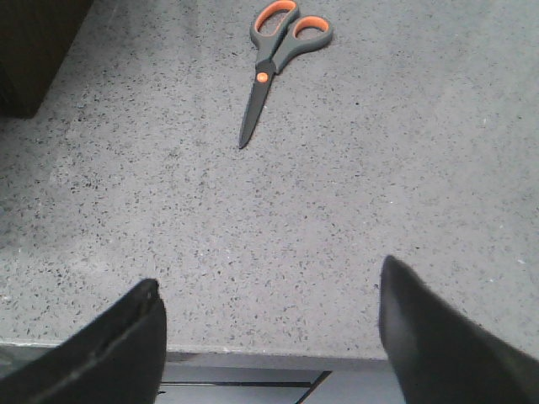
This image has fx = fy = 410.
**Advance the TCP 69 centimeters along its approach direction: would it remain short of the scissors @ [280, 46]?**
No

